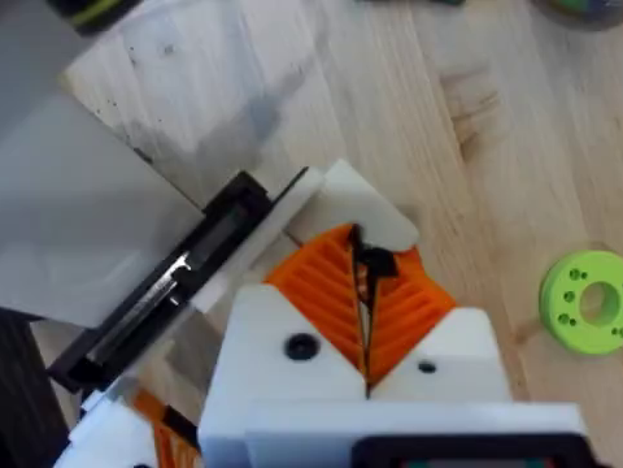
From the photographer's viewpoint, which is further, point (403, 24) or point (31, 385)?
point (31, 385)

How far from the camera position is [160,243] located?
17.4 centimetres

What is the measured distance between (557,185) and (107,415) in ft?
1.207

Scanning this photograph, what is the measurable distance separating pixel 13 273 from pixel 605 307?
0.424m

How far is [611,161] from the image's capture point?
39.2cm

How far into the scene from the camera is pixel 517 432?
0.092 m

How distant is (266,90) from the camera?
1.231 feet

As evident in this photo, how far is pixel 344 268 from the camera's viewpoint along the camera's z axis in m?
0.177

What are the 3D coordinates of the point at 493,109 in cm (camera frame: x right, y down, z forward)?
(15.3, -10.4, 38.5)

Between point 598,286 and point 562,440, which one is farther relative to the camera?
point 598,286

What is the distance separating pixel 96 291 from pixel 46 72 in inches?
3.15

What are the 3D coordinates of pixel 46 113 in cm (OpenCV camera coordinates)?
(-6.1, -2.8, 11.5)

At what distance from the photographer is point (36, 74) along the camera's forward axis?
108 millimetres

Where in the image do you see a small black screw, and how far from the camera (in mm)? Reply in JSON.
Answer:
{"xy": [378, 264], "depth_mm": 181}

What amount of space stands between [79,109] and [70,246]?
0.044 m

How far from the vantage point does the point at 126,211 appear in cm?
15.4

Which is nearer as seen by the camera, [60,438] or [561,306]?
[561,306]

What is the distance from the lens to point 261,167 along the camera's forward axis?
1.240 ft
